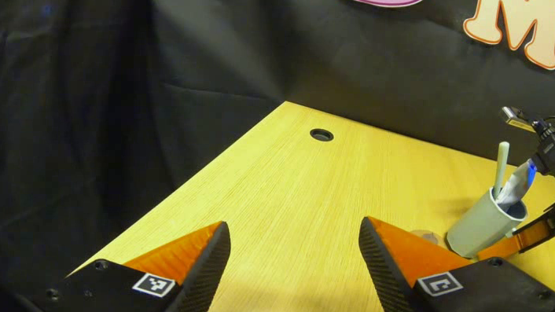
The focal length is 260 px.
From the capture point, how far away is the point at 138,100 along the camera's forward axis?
635 millimetres

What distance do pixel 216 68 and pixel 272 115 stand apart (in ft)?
0.687

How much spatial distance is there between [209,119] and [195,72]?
0.524ft

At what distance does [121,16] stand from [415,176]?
2.616 ft

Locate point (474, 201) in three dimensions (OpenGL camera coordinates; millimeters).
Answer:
(394, -127, -393)

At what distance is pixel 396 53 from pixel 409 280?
0.559 metres

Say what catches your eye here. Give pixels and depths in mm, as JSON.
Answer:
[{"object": "desktop", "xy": [297, 199], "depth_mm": 365}]

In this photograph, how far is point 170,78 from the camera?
63.5 cm

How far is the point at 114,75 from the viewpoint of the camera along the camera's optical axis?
52.0cm

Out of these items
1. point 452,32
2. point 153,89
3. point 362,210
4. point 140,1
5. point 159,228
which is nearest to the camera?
point 159,228

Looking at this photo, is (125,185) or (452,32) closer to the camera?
(452,32)

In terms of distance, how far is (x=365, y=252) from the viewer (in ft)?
0.443

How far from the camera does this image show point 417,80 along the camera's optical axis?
506mm

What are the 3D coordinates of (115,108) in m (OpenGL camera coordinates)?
(-0.442, 0.126, -0.568)

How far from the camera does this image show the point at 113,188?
25.35 inches

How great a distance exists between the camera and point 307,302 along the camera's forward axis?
0.736 ft

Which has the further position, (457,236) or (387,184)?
(387,184)

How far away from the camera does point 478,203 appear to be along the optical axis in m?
0.266
